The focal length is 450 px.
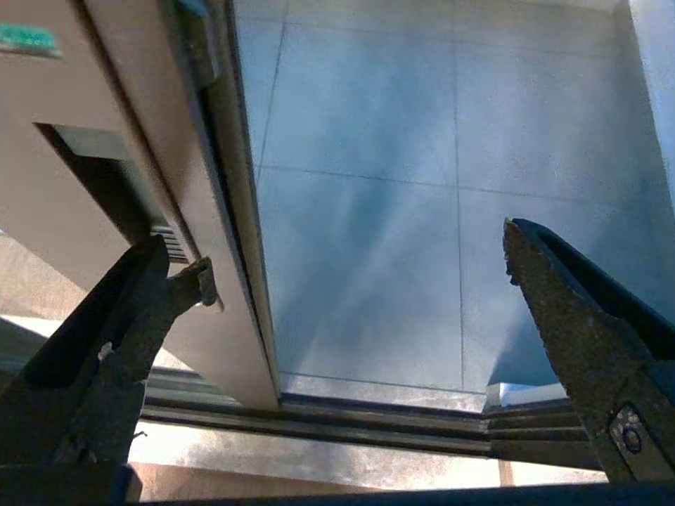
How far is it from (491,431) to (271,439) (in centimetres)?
55.8

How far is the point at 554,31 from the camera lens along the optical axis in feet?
5.520

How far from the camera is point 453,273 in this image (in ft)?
4.392

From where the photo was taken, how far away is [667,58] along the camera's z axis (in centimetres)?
148.2

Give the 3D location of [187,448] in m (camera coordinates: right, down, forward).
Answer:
(-0.368, 0.479, 1.071)

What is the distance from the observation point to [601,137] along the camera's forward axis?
1.546m

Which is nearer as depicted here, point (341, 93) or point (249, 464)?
point (249, 464)

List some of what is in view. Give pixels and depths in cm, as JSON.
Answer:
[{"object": "floor track", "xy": [380, 422], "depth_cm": 115.9}]

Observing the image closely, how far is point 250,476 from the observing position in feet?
3.510

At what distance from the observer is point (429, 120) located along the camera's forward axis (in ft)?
4.930

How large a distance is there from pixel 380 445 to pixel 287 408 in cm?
24.9

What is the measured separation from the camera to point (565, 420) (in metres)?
0.885

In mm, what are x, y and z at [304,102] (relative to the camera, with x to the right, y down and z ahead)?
(-111, -497, 1484)

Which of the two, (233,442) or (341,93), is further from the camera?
(341,93)

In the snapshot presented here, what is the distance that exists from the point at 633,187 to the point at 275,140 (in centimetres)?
114.8

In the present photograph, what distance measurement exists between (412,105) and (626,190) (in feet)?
2.398

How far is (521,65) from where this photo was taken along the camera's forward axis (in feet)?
5.297
